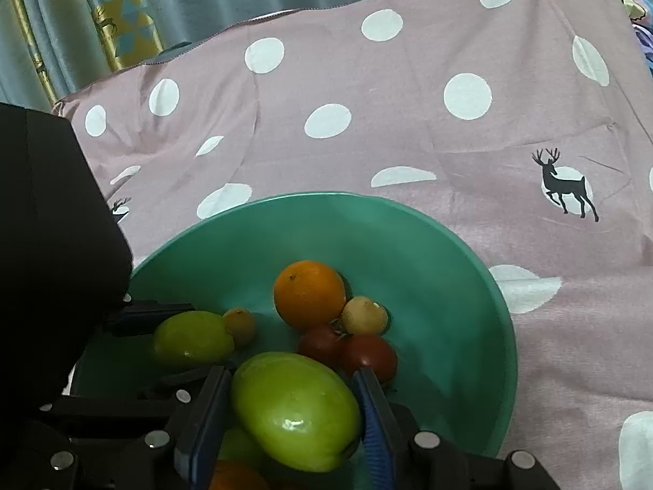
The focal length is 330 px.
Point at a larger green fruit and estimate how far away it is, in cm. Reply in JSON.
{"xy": [291, 401], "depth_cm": 9.4}
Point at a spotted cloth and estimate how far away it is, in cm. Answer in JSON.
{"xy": [487, 96], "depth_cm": 31.9}
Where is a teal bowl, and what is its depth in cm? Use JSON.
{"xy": [451, 328], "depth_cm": 15.8}
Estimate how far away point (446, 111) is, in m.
0.358
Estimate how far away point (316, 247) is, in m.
0.214
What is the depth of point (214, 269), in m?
0.220
